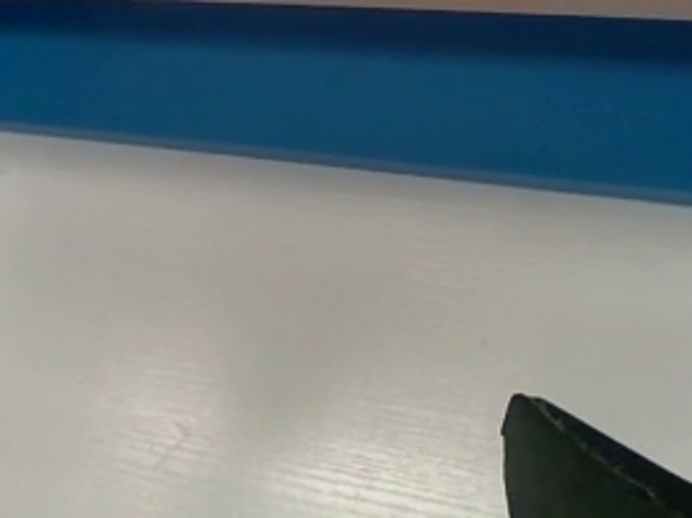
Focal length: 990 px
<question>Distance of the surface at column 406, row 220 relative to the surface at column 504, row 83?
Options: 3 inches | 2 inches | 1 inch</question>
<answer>3 inches</answer>
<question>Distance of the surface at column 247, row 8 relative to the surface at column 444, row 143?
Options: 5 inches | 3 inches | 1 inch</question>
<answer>5 inches</answer>
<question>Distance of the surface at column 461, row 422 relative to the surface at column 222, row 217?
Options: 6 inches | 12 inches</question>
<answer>6 inches</answer>
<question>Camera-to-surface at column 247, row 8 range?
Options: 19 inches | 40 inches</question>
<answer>19 inches</answer>
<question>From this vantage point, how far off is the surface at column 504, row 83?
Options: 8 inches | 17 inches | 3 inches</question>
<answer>17 inches</answer>
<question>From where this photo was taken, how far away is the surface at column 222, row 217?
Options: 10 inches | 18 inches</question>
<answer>18 inches</answer>
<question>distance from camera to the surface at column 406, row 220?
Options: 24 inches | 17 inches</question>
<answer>17 inches</answer>
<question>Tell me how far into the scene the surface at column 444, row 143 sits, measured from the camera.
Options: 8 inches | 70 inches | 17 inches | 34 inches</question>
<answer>17 inches</answer>
